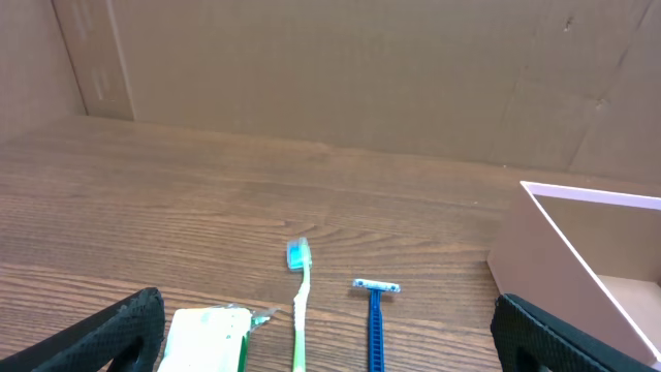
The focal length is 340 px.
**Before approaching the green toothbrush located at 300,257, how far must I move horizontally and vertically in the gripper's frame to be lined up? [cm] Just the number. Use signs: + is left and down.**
3.2, 14.2

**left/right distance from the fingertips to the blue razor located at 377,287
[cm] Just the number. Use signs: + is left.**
-4.3

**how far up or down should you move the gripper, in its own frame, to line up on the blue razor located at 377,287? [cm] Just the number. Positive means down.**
14.8

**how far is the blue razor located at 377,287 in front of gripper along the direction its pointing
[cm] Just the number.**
16.8

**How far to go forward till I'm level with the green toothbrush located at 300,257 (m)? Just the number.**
0.204

